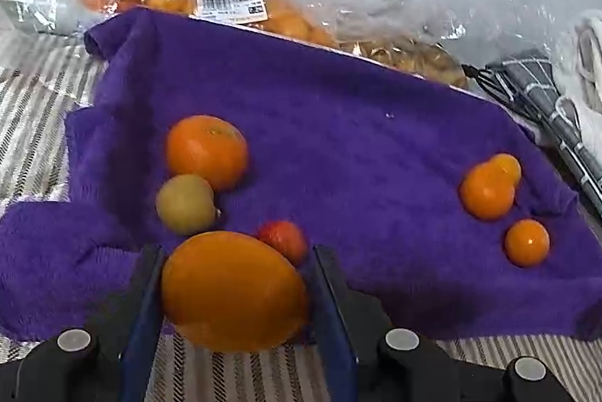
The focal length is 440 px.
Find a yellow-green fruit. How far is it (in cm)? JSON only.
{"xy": [185, 201], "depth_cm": 18.6}
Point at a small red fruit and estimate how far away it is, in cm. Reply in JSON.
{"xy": [280, 233], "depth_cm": 18.8}
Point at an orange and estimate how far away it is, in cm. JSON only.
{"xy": [229, 292], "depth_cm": 10.5}
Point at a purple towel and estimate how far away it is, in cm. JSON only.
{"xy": [364, 152], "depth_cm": 29.1}
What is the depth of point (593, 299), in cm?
19.9
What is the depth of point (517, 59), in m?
0.430
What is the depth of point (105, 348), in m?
0.074
